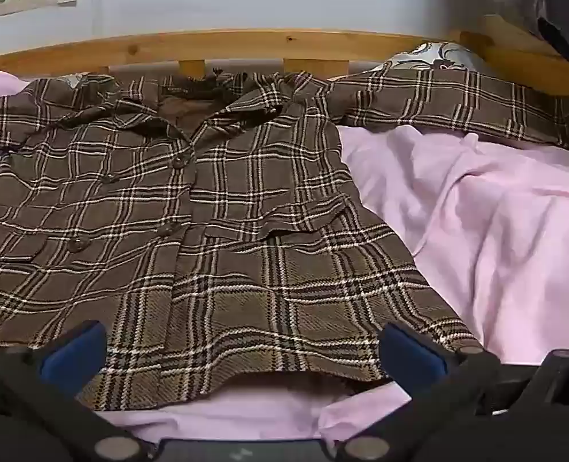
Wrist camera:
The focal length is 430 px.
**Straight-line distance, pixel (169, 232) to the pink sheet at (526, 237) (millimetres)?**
Roughly 301 mm

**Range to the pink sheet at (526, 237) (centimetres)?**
Roughly 27.1 cm

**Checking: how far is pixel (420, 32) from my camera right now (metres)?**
Roughly 0.758 m

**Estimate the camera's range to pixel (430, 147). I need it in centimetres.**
Roughly 41.5 cm

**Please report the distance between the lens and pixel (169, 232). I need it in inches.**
Roughly 15.0 in

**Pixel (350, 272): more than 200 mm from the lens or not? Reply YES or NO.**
YES

